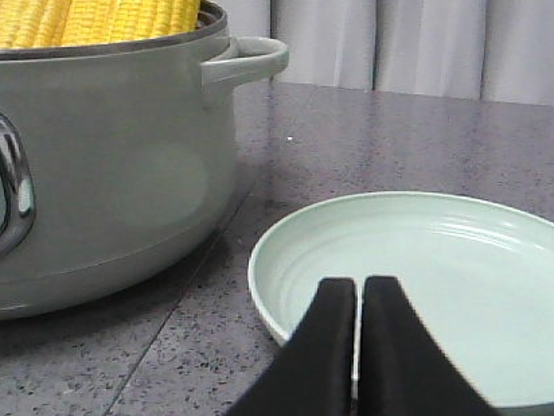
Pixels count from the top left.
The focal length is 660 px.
Could you estimate how far the white plate is from the fingertips of the gripper?
I'd put it at 24.6 cm.
How far is the corn located at (31, 8) from the fingertips, broken down into sideways, up-down and forward-back?
Move the gripper 19.5 cm to the left, 1.1 cm up and 31.1 cm forward.
